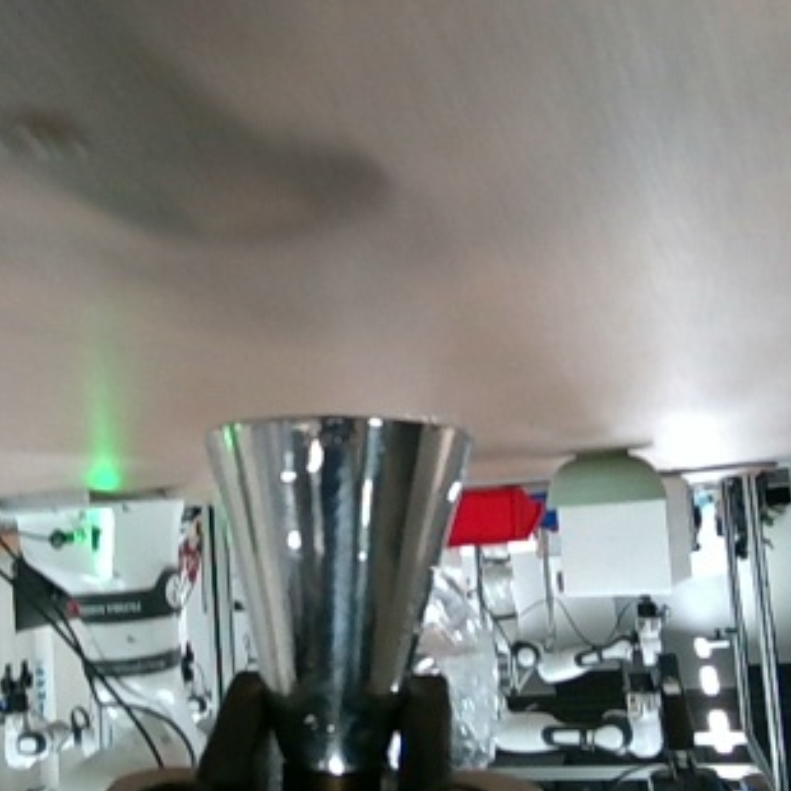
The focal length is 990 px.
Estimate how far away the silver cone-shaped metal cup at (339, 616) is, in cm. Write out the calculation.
Physical span: about 4.9 cm
Endpoints: (339, 419), (339, 771)
Apparent span = 771 - 419 = 352 px
Distance = focal length * physical span / apparent span = 990 * 4.9 / 352 = 13.8 cm
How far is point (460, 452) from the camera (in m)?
0.142
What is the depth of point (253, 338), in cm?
23.7
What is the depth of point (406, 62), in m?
0.098
